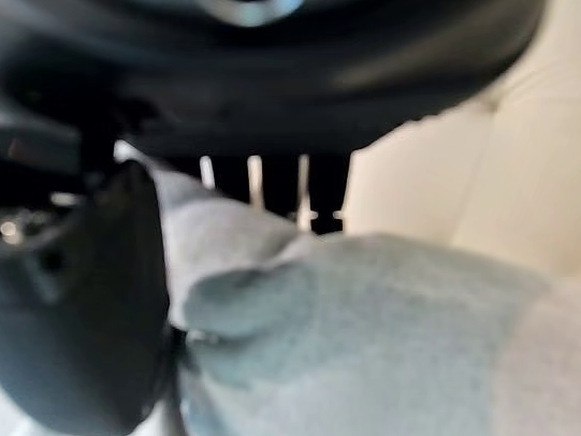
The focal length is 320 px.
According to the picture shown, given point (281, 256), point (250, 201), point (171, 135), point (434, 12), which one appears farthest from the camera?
point (250, 201)

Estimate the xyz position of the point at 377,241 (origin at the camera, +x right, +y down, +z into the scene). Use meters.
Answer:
(0.028, 0.008, 0.107)

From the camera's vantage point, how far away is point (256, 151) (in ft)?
0.270

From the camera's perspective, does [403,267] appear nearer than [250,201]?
Yes

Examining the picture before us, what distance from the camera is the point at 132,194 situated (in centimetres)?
7.2

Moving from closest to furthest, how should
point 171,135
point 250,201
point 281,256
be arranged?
point 171,135 < point 281,256 < point 250,201

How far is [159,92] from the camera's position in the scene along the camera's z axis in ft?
0.195

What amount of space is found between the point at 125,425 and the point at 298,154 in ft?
0.275

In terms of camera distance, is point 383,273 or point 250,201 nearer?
point 383,273

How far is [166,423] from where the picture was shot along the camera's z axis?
0.299ft

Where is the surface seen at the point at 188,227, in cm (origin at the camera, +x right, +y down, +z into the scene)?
(-3.5, 0.3, 10.8)

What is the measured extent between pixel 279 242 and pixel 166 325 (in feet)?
0.134

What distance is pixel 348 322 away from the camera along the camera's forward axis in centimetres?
9.4

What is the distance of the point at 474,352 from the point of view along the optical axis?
0.089 metres

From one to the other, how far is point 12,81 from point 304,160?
7.5 cm

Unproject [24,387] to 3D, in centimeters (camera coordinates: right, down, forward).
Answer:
(-6.1, 3.9, 7.1)

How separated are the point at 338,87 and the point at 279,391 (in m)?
0.080

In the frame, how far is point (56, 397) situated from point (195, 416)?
0.036 meters

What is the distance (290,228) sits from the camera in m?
0.108

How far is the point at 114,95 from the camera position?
0.058 metres

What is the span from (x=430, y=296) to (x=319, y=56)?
75 mm

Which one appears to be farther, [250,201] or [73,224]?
[250,201]

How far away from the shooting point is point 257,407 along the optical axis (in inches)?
3.57
